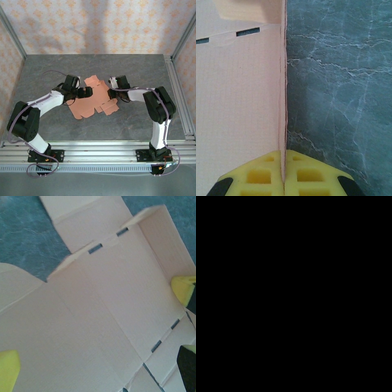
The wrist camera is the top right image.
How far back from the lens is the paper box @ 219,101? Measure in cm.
Approx. 11.7 cm

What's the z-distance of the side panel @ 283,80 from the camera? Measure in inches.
Approx. 4.3 in

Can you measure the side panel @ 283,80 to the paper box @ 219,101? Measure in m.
Approx. 0.050 m

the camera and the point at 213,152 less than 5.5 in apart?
Yes

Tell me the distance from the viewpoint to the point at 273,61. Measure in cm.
Approx. 11.6 cm

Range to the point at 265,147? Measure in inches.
Approx. 4.1 in

